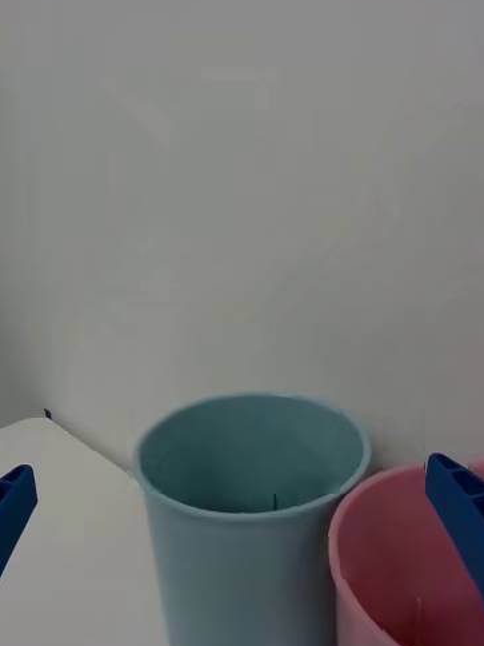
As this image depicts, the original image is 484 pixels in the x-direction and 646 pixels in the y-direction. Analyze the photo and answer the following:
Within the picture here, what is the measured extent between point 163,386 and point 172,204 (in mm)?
215

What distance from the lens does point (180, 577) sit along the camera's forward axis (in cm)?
33.4

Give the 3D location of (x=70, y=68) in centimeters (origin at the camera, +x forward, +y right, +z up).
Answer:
(58.8, -19.5, 28.8)

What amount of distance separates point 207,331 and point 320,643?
0.950 ft

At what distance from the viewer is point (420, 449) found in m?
0.383

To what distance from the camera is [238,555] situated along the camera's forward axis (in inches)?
11.96

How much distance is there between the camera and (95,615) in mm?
500

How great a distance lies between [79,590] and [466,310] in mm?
465

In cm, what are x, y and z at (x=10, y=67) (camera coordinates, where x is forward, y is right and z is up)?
(68.8, -31.0, 34.1)

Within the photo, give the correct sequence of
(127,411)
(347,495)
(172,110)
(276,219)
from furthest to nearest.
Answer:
(127,411)
(172,110)
(276,219)
(347,495)

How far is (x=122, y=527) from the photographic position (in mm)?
623

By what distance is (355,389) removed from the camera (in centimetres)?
41.3

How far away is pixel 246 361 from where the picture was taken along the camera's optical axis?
497 mm

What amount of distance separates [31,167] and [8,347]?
0.388 meters

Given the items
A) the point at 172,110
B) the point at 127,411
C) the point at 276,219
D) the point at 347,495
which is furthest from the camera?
the point at 127,411

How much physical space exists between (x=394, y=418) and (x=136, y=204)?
34.3cm

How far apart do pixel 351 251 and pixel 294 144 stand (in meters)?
0.092

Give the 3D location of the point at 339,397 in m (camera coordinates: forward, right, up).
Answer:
(0.426, 0.078, -0.060)

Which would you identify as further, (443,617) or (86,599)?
(86,599)

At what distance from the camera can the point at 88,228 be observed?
2.119 feet

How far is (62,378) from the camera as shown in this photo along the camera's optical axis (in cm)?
82.3

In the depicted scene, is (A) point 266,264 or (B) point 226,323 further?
(B) point 226,323

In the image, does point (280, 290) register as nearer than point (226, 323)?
Yes
